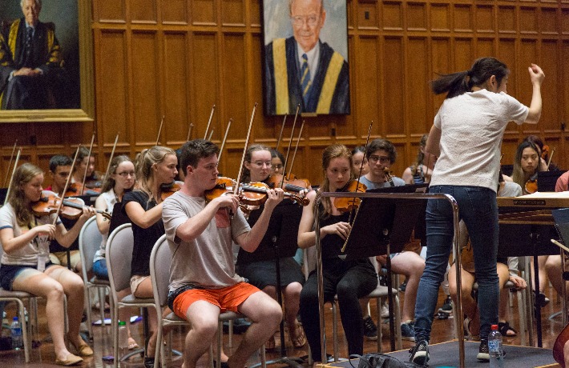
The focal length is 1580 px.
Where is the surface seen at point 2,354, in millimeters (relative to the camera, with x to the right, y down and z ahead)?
(-1872, 1128, 10497)

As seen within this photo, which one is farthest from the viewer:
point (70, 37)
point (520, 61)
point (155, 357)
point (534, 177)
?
point (520, 61)

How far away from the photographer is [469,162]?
699cm

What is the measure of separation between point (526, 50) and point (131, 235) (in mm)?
13510

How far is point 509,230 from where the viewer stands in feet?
29.6

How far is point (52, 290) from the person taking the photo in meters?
9.81

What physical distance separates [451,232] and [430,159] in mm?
6999

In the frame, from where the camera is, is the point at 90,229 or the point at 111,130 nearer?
the point at 90,229

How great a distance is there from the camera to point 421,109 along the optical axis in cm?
2071

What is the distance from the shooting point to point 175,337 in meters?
11.2

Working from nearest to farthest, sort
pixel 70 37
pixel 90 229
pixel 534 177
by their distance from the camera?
pixel 90 229 → pixel 534 177 → pixel 70 37

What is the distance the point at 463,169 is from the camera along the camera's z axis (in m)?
7.02

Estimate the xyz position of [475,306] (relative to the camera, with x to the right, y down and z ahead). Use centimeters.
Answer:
(118, 76, 980)

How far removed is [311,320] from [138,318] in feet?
13.0

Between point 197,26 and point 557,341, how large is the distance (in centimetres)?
1274

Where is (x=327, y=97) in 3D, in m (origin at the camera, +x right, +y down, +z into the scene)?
(0.52, -1.06, 19.26)

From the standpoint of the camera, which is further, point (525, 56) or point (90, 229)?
point (525, 56)

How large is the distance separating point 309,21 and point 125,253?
9.90 meters

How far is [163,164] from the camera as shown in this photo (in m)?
9.40

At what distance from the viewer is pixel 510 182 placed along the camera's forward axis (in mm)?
10315

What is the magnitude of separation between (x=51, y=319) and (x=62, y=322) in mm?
97

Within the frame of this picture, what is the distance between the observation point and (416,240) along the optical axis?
1009 centimetres

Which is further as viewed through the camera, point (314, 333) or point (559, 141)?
point (559, 141)
